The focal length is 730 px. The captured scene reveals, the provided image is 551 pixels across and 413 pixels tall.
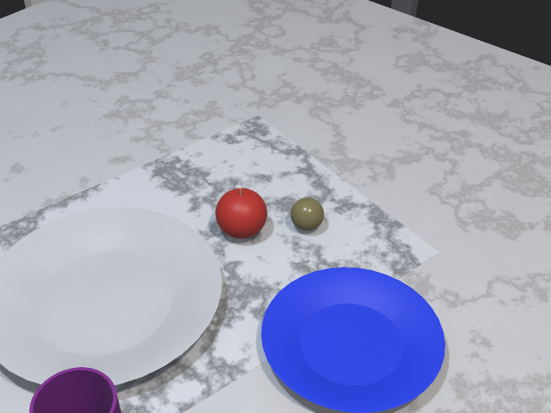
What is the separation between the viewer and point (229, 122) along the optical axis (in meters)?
1.04

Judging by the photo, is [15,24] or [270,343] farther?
[15,24]

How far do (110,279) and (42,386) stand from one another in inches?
8.24

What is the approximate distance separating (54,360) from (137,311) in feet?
0.32

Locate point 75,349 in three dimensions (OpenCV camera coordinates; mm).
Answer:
(-202, 144, 731)

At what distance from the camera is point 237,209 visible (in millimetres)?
822

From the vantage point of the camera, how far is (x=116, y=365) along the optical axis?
709mm

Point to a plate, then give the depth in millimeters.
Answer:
(99, 295), 785 millimeters

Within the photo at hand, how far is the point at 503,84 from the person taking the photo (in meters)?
1.12

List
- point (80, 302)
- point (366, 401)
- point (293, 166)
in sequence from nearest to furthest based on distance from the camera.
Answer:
point (366, 401)
point (80, 302)
point (293, 166)

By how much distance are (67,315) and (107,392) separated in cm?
16.3

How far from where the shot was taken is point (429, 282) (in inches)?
31.85

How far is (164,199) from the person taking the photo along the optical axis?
911 mm

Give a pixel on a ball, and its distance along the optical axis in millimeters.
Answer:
[307,214], 842 millimeters

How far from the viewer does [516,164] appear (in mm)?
969

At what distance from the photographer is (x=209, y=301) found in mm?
757

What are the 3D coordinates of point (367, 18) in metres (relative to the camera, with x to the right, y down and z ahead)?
(0.162, -0.330, 1.278)

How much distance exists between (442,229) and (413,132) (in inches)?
7.85
